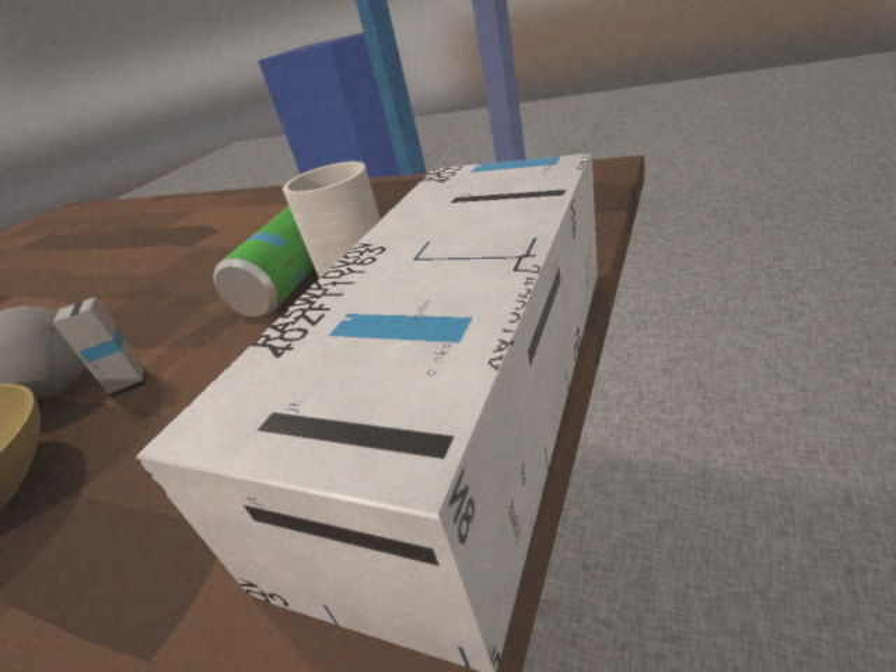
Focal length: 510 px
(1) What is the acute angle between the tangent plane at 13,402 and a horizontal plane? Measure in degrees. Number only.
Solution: 65
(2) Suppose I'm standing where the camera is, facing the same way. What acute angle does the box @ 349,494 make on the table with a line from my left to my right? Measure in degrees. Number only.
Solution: 69
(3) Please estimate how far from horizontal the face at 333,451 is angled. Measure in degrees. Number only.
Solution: 0
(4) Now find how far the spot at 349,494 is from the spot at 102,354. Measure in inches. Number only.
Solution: 11.5
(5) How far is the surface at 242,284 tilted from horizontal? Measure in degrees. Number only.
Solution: 90
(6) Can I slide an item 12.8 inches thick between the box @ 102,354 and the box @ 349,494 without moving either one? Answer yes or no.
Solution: no
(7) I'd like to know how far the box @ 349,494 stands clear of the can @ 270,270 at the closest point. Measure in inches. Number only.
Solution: 4.8
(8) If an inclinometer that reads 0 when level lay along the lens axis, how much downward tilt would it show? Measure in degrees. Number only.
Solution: 34
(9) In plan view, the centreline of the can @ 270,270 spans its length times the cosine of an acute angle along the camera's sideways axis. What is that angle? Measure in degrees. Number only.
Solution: 76
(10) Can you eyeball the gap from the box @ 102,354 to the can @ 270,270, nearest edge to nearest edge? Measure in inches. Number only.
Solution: 2.8
